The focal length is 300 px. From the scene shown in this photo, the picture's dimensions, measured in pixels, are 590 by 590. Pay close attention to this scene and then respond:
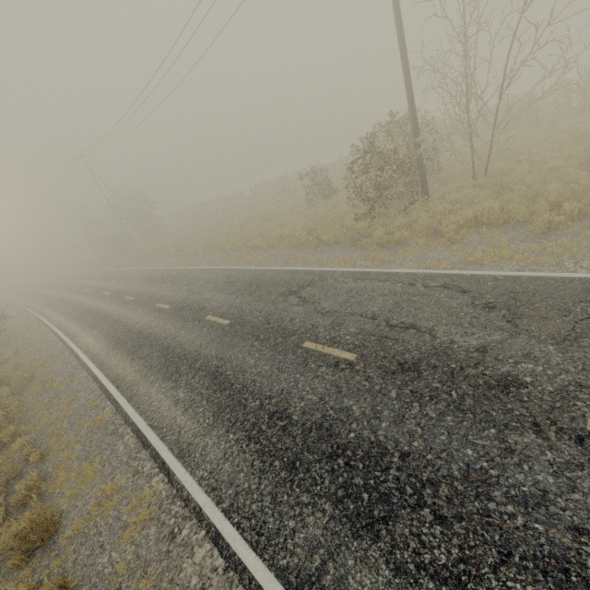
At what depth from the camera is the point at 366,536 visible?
365 cm

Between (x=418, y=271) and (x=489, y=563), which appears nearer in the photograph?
(x=489, y=563)

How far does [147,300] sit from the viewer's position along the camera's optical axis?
15.6m

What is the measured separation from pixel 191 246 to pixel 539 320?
2301cm

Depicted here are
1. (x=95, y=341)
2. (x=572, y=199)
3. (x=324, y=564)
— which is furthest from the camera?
(x=95, y=341)

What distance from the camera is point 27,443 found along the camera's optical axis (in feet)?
27.2

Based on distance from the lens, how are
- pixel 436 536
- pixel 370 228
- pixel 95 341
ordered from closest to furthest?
pixel 436 536 → pixel 370 228 → pixel 95 341

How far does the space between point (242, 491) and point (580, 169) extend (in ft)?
44.9

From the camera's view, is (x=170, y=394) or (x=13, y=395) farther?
(x=13, y=395)

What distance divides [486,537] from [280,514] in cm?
257

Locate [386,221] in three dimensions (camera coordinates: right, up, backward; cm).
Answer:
(373, 298, -1199)

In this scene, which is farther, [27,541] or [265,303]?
[265,303]

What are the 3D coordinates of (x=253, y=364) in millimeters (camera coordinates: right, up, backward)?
(-1048, -1739, -7371)

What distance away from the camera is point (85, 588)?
15.2ft

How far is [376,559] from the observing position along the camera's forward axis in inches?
135

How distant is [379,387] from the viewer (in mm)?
5340

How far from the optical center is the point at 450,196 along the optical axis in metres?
11.4

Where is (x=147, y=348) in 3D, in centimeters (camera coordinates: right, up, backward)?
(-532, -194, -1061)

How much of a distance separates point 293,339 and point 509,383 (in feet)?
14.8

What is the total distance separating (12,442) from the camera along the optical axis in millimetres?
9070
